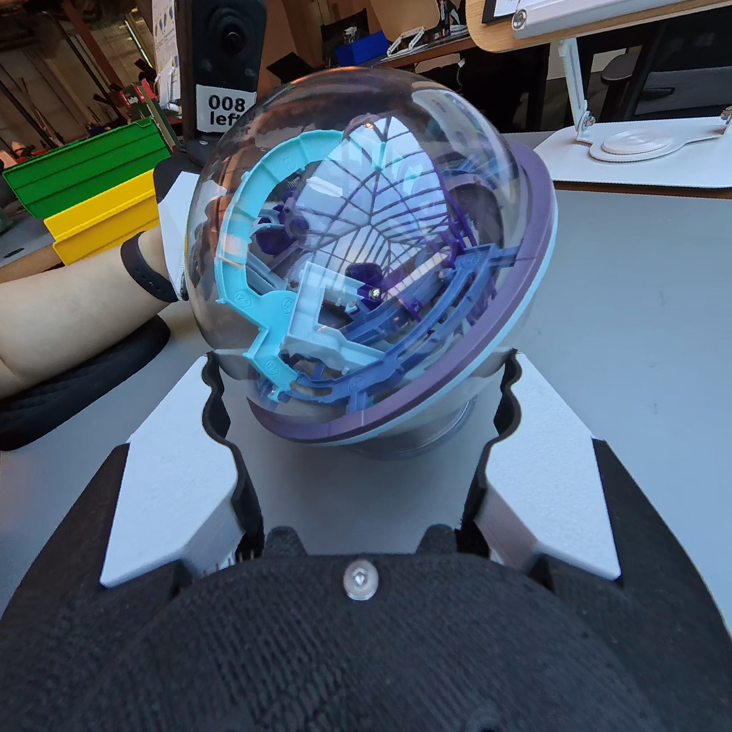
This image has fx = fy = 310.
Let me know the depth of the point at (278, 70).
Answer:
Roughly 206.6cm.
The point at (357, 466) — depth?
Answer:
Roughly 19.1cm.
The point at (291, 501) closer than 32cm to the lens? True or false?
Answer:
True.
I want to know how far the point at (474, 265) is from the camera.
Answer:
Roughly 9.8cm.
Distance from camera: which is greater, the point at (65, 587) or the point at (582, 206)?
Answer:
The point at (582, 206).
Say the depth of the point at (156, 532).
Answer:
Roughly 6.1cm.
